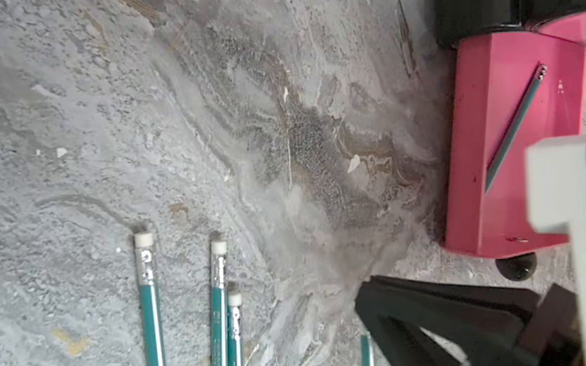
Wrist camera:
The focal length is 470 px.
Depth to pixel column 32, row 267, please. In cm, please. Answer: Approximately 17.1 centimetres
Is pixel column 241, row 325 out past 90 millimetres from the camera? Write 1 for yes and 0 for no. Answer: 1
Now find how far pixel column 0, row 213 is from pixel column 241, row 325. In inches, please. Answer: Approximately 4.3 inches
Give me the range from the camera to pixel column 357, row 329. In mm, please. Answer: Approximately 280 millimetres
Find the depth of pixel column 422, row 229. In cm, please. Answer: Approximately 32.1 centimetres
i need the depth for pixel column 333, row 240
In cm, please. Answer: Approximately 26.6 centimetres
